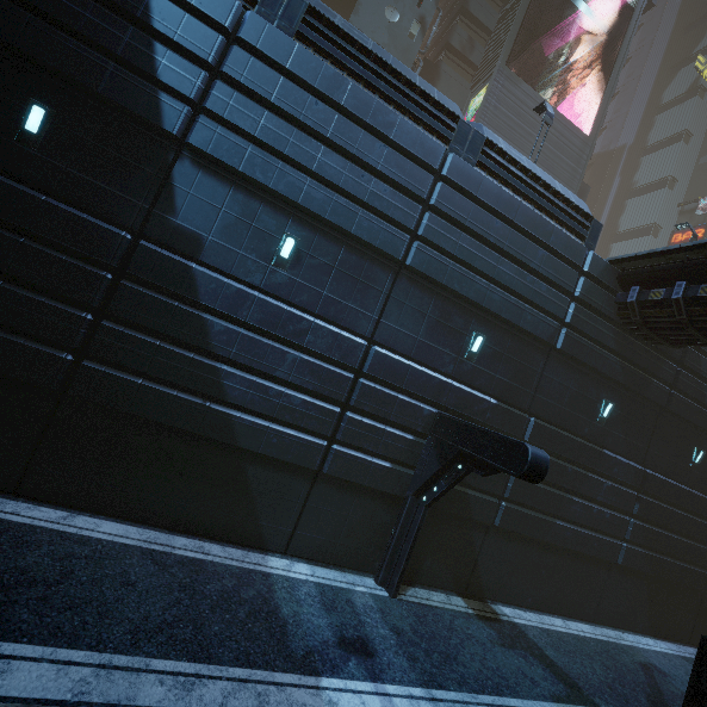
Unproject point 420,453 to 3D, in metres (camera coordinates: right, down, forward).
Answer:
(1.91, 2.84, 10.85)

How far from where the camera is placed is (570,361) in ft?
42.0

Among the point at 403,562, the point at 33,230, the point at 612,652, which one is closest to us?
the point at 33,230

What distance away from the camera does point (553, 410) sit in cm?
1266

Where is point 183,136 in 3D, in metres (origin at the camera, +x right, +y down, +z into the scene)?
(-3.86, -4.93, 8.68)

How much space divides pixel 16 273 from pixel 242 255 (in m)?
4.37

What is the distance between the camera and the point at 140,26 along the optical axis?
27.0ft

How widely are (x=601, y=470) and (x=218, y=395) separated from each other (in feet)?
42.4

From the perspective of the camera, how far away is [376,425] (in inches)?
408

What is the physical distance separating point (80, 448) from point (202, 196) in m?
6.19

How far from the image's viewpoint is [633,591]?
14.4m

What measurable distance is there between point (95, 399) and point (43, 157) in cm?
507

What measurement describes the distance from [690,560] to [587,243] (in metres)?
13.4

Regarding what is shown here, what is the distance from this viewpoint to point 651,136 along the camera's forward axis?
152 ft

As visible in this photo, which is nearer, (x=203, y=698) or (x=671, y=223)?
(x=203, y=698)

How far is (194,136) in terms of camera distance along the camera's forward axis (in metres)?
8.56

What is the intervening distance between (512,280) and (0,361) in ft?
41.6

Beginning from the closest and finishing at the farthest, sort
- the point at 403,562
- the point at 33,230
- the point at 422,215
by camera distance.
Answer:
the point at 33,230
the point at 403,562
the point at 422,215

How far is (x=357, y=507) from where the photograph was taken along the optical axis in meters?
10.5

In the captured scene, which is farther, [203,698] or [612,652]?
[612,652]

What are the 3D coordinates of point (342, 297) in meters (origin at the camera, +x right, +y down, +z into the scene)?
(-0.27, -1.49, 10.09)

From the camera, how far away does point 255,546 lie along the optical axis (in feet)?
31.8

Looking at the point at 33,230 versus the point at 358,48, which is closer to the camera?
the point at 33,230
